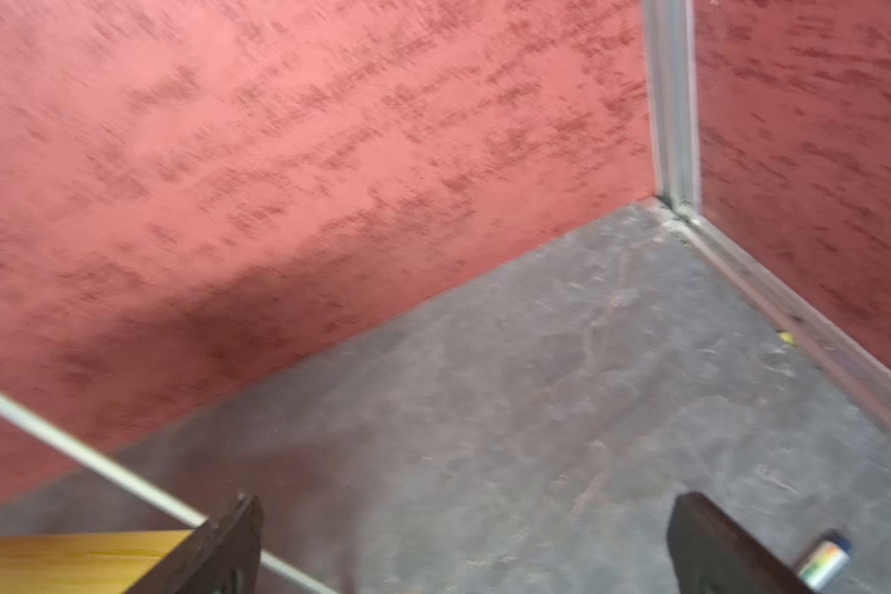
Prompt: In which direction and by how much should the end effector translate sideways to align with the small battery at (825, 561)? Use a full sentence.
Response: The lateral shift required before the jaws line up with the small battery at (825, 561) is 8.5 inches right.

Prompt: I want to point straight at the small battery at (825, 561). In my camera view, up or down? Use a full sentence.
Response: Going by the hand-eye camera, the hand must shift toward the small battery at (825, 561) down.

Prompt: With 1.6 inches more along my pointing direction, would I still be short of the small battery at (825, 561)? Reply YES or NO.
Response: YES

